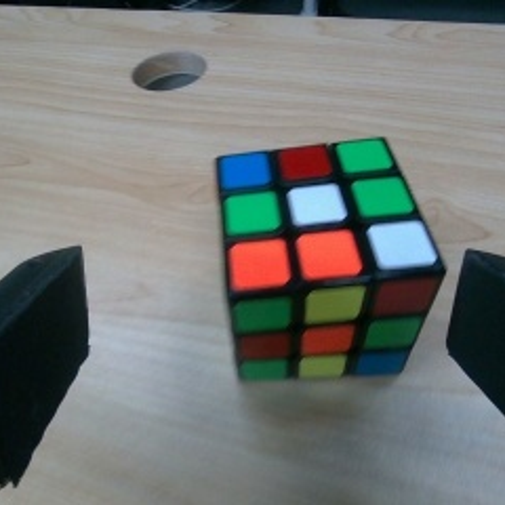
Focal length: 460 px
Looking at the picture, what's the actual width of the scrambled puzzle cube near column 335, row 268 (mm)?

55 mm.

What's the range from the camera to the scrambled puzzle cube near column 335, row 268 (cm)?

11.8 cm.

